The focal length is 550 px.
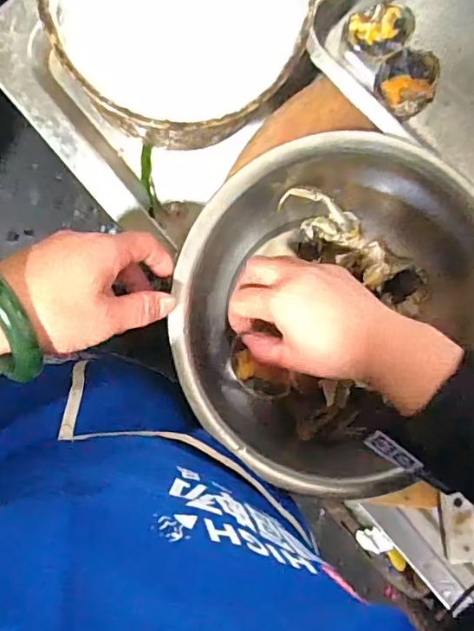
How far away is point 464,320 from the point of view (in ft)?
1.601

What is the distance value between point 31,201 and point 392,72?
3.237ft

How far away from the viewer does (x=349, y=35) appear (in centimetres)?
48.5

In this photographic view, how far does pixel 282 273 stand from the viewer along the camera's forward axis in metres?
0.395

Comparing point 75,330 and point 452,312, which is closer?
point 75,330

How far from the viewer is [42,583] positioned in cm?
17.7

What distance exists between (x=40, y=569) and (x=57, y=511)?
0.125 ft

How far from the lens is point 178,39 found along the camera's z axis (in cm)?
48.0

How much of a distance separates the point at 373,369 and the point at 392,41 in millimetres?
312

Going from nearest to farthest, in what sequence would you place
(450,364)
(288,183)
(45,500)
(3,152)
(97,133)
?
(45,500), (450,364), (288,183), (97,133), (3,152)

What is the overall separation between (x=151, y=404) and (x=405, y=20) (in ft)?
1.296

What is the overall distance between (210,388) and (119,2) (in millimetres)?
327

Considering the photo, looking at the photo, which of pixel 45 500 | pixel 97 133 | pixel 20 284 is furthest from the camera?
pixel 97 133

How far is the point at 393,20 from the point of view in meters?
0.485

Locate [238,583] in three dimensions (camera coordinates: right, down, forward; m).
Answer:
(0.001, 0.105, 0.212)

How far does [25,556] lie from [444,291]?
0.423 meters

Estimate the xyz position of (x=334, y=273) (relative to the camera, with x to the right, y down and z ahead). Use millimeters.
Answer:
(69, -29, 390)

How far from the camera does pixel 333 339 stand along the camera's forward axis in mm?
366

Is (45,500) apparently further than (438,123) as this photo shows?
No

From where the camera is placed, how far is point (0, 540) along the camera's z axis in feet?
0.630

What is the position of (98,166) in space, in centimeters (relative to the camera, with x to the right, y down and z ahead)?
(-12.9, -13.8, 50.8)

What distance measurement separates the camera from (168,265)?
39.7 centimetres

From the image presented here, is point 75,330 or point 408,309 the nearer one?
point 75,330
